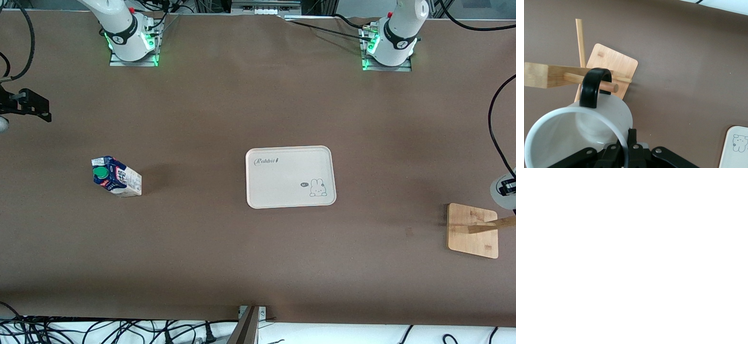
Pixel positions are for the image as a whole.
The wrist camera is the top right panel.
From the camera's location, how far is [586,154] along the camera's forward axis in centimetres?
10.6

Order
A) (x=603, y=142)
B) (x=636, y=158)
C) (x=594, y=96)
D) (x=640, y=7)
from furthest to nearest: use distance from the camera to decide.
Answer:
(x=640, y=7) > (x=603, y=142) > (x=594, y=96) > (x=636, y=158)

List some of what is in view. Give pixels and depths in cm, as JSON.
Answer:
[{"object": "black loop handle", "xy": [594, 87], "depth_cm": 11.9}, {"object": "cup", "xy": [573, 136], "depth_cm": 17.1}]

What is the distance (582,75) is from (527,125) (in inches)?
18.39

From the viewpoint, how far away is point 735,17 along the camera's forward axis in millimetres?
446

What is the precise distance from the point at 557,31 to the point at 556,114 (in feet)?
1.483

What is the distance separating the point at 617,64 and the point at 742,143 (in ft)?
1.731

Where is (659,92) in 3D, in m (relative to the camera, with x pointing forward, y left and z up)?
(0.474, -0.077, -0.025)

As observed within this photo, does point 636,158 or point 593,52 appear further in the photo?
point 593,52

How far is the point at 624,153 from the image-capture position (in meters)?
0.126

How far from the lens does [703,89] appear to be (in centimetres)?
46.9

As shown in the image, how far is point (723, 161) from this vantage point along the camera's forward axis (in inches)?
19.11

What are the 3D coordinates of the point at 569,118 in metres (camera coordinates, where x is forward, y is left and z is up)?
(0.164, 0.083, -0.040)

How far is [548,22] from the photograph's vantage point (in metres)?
0.461

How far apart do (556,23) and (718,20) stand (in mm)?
548

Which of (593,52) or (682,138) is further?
(682,138)

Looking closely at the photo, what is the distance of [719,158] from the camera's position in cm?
48.9

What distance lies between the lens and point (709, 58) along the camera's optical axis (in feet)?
1.507
